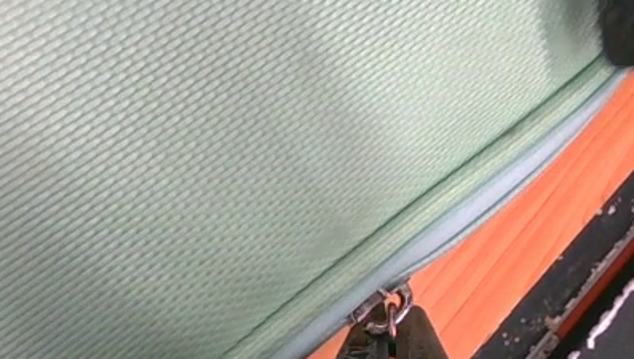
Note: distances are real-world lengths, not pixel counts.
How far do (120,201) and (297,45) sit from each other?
64 mm

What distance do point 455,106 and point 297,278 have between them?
72mm

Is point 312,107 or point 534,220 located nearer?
point 312,107

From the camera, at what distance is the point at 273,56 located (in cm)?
19.7

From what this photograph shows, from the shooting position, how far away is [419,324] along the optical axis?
0.126 meters

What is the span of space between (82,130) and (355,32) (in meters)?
0.079

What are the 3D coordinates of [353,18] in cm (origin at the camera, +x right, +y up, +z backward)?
(1.1, 4.6, -20.2)

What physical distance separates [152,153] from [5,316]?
0.183ft

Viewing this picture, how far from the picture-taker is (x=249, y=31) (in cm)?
19.3

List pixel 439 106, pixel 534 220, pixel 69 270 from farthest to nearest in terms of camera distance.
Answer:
pixel 534 220 > pixel 439 106 > pixel 69 270

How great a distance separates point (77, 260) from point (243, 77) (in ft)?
0.214

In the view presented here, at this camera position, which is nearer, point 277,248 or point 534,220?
point 277,248

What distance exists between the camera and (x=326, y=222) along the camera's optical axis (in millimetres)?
207

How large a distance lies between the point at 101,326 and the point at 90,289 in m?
0.011

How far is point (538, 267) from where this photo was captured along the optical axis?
0.236 m

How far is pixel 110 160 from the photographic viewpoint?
186 mm

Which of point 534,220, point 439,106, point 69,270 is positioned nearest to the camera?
point 69,270

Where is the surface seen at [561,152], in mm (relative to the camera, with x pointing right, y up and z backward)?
(86, 10, -237)

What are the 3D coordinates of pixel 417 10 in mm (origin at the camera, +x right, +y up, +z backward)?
(30, 50, -208)

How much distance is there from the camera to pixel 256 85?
0.196m

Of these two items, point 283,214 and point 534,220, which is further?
point 534,220

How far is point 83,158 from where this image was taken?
18.4 cm

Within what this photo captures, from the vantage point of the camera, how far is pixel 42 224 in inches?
7.20
